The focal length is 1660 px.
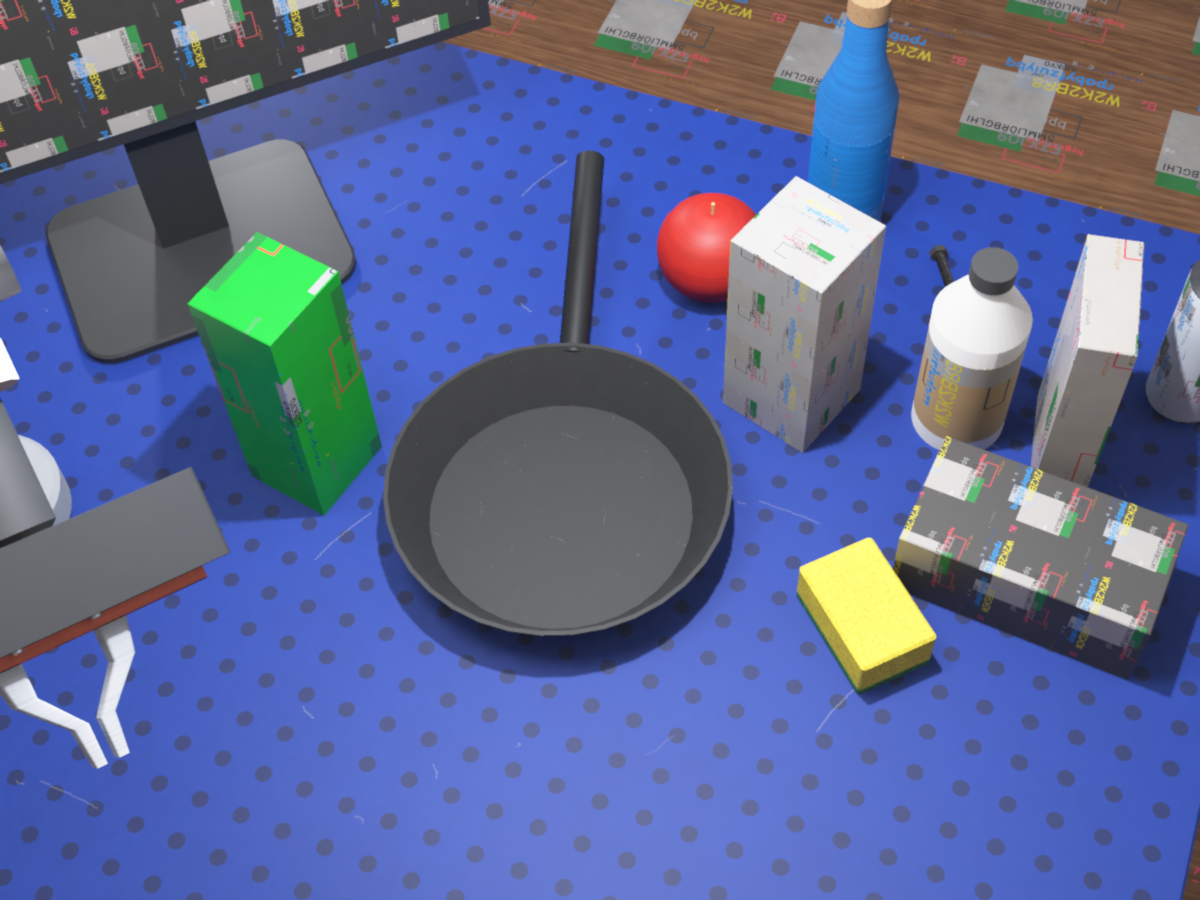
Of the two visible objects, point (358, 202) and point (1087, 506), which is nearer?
point (1087, 506)

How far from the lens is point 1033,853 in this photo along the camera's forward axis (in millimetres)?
1027

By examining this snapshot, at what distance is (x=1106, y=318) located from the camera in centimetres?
103.5

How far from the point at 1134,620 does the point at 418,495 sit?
1.597 ft

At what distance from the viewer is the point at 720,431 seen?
1159 mm

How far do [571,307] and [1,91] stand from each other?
0.421 metres

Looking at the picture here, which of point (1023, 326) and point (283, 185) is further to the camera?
point (283, 185)

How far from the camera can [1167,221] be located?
2.152 meters

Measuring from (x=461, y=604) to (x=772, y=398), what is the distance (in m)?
0.266

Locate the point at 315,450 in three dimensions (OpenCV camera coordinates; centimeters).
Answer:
(-19.3, 0.0, 113.0)

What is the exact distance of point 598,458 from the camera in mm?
1199

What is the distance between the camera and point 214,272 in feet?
4.278

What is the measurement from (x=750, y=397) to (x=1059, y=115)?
1261 mm

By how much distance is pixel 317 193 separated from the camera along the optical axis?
4.423 ft

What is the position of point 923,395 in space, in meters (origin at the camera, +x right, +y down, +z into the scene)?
(0.228, -0.038, 1.173)

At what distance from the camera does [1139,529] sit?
1081 mm

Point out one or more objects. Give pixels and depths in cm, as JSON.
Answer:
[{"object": "box", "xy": [800, 311], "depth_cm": 108.1}]

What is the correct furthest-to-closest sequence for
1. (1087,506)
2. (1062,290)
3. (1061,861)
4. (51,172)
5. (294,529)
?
(51,172) → (1062,290) → (294,529) → (1087,506) → (1061,861)
